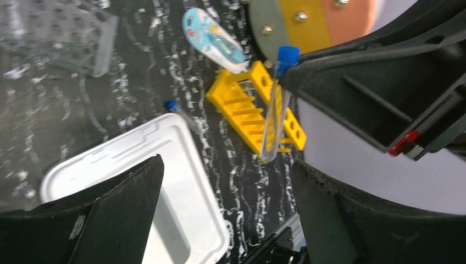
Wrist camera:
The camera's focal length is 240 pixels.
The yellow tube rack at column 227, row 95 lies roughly 34 cm from the fingertips.
